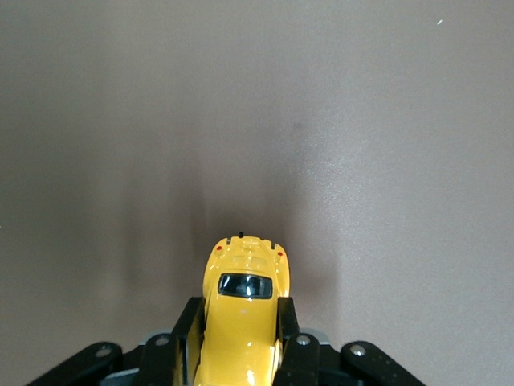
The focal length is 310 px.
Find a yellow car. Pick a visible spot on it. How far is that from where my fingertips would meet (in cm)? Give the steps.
Where the fingertips would meet: at (239, 314), depth ≈ 16.4 cm
Yellow car: at (246, 269), depth ≈ 14.6 cm
Ahead = object depth - fingertip depth = 14.6 - 16.4 = -1.8 cm
Right of the fingertips ≈ 0.4 cm
Down from the fingertips ≈ -2.8 cm
Straight-line distance = √(ahead² + right² + down²) = √((-1.8)² + 0.4² + (-2.8)²) = 3.4 cm
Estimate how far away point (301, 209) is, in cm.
17.7
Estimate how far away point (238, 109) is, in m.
0.178
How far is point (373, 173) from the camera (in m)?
0.175
